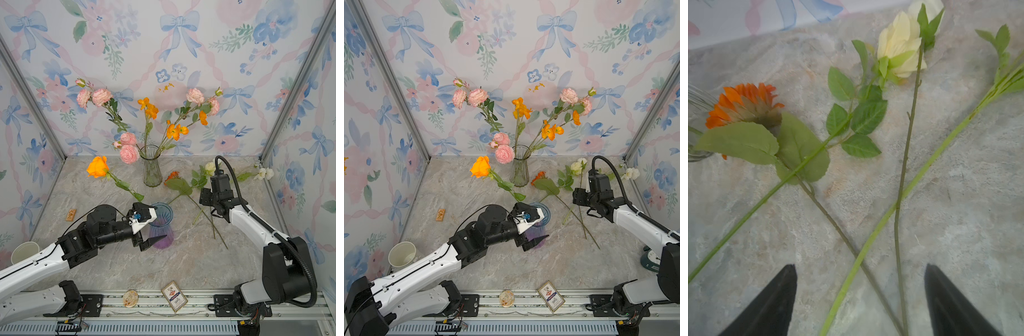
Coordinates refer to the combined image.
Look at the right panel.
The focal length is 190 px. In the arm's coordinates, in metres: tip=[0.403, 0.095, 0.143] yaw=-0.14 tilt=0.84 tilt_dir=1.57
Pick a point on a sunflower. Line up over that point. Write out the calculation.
Sunflower: at (745, 101)
Where the gripper would land: (880, 259)
Gap right in the image ~ -0.160 m
Gap up in the image ~ 0.170 m
Image right, in the arm's axes = (cos(yaw), sin(yaw)) = (cos(-0.14), sin(-0.14)) = (0.990, -0.140)
Image up, in the arm's axes = (-sin(yaw), cos(yaw)) = (0.140, 0.990)
Move = gap right * image right + gap up * image up = -0.160 * (0.990, -0.140) + 0.170 * (0.140, 0.990) = (-0.135, 0.191) m
New position = tip + move = (0.403, 0.095) + (-0.135, 0.191) = (0.268, 0.286) m
Distance to move = sqrt((-0.135)**2 + 0.191**2) = 0.234 m
Lined up already (within 0.02 m)? 0.234 >= 0.02, so no
